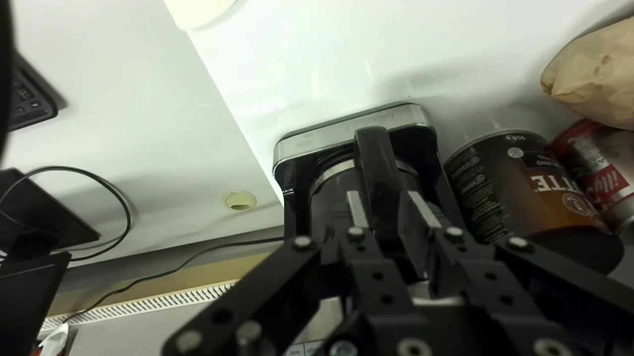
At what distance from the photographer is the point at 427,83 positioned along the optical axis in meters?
0.427

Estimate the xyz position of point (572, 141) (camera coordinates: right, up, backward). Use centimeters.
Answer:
(33.2, 4.8, -47.3)

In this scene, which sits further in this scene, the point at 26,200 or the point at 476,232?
the point at 26,200

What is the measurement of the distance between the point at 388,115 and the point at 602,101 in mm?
199

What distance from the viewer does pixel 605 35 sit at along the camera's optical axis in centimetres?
33.2

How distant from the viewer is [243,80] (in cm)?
41.9

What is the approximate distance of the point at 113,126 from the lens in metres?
0.632

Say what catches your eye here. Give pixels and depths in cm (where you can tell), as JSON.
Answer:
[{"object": "labelled strip", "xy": [302, 348]}, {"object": "coffee tin", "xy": [495, 193], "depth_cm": 44.3}, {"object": "red can", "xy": [604, 168], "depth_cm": 43.2}, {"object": "paper bag", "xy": [599, 74], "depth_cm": 32.7}]

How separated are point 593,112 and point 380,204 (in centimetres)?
25.4

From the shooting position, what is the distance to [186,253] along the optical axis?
0.899 m

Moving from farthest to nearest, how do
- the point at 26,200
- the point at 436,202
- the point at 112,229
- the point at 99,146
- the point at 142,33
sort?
the point at 112,229 → the point at 26,200 → the point at 99,146 → the point at 142,33 → the point at 436,202

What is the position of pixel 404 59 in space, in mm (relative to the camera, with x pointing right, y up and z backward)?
(96, 132, -401)

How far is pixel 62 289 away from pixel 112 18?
734 millimetres

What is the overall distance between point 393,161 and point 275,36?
0.608ft

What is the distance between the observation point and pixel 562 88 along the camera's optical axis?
36.4 centimetres

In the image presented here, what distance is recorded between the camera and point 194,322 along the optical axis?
0.288 ft

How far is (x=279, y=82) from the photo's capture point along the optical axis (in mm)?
421

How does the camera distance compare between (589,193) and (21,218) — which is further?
(21,218)
